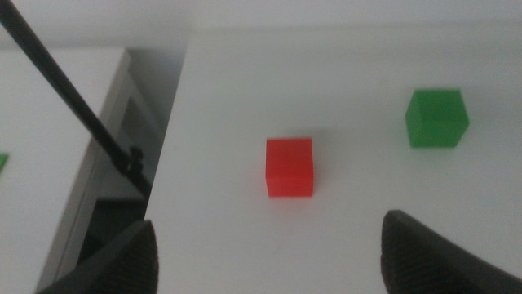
Q1. For alignment with the red cube at (289, 175), is a rightward move of the end effector required? Return a boolean.
A1. True

Q2. In image terms, is the green cube at (437, 122) left of the end effector? Return a boolean.
A2. False

Q3. tcp to the red cube at (289, 175) along the approach axis, how far
[cm]
A3. Around 24.5cm to go.

Q4. How far does the hand have to reach forward to get level with the green cube at (437, 122) in cm?
A4. Still 28.5cm.

